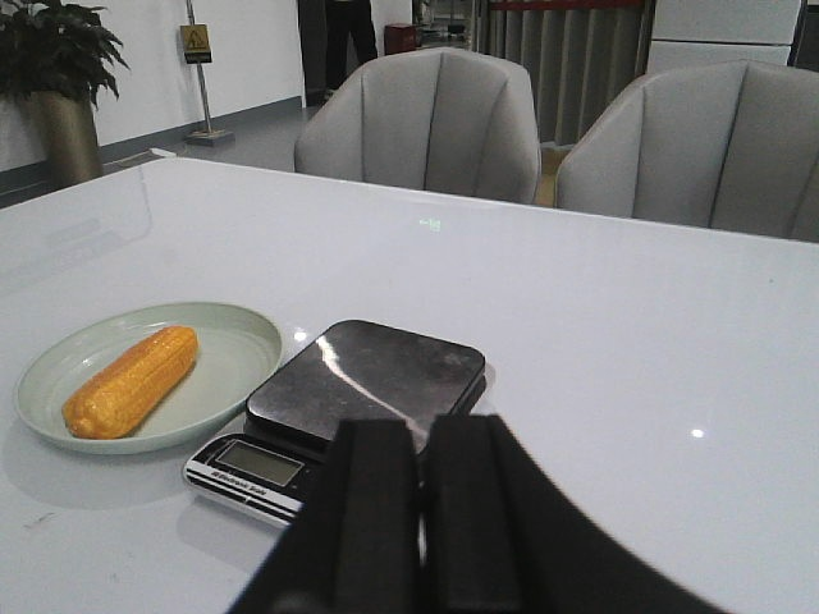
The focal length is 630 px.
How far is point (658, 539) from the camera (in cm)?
37.5
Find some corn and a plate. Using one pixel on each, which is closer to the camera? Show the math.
Corn: at (111, 403), depth: about 43.4 cm
Plate: at (239, 342), depth: about 56.0 cm
Depths: 43.4 < 56.0
Answer: corn
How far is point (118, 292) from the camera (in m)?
0.68
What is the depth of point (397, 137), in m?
1.27
